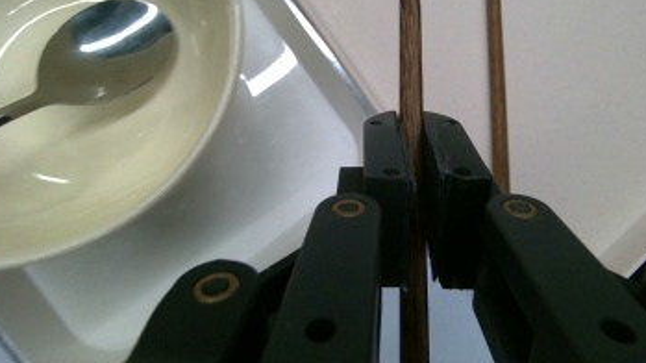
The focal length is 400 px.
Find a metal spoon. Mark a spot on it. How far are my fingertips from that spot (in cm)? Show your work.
Where the fingertips would meet: at (404, 148), depth ≈ 11.2 cm
Metal spoon: at (110, 47), depth ≈ 14.8 cm
Ahead = object depth - fingertip depth = 14.8 - 11.2 = 3.6 cm
Right of the fingertips ≈ -10.6 cm
Down from the fingertips ≈ -3.7 cm
Total distance = √(ahead² + right² + down²) = √(3.6² + (-10.6)² + (-3.7)²) = 11.8 cm
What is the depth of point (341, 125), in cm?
18.2
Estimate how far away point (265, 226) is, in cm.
16.8
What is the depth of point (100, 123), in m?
0.154
